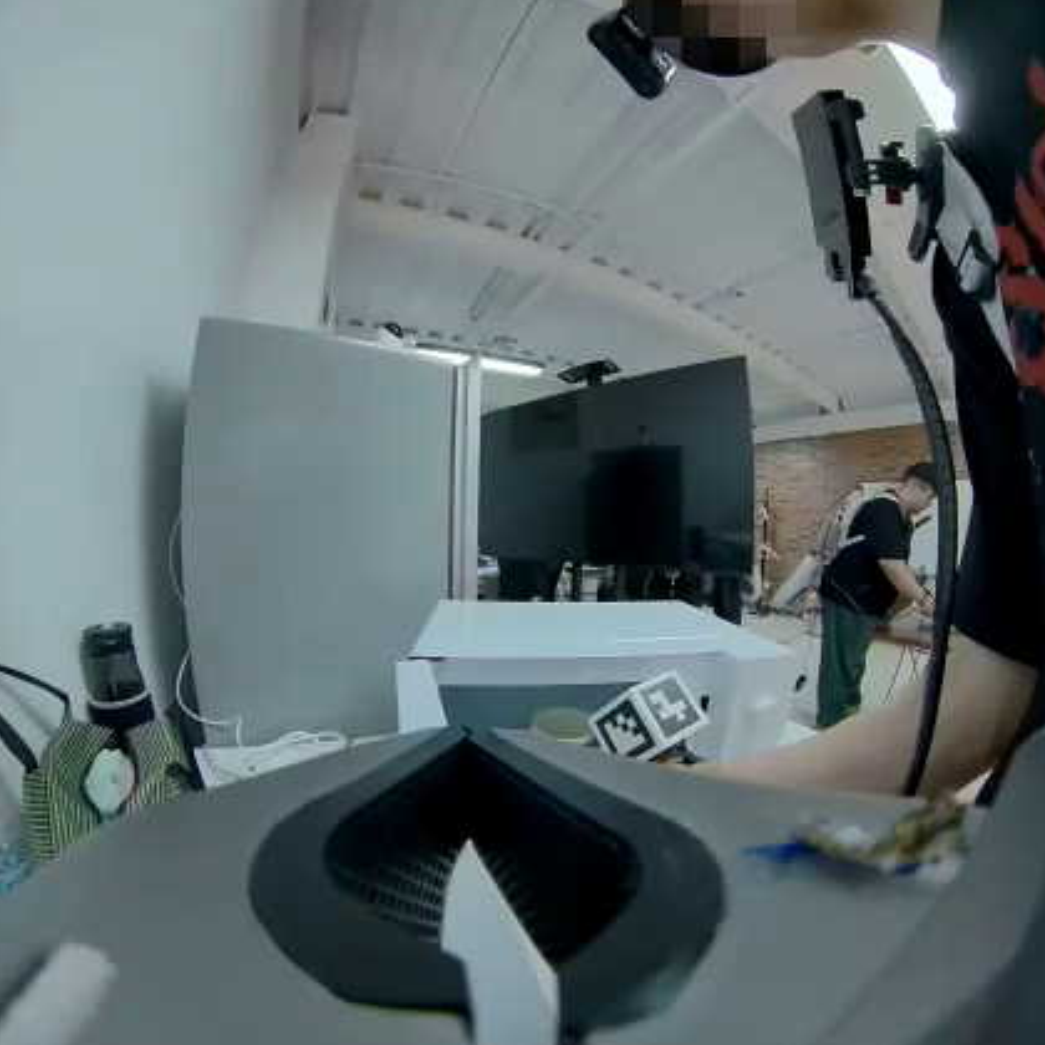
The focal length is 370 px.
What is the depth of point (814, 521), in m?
3.906
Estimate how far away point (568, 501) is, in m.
1.517
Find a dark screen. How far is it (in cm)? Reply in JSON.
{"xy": [610, 493], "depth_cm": 138.1}
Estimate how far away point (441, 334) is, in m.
3.414
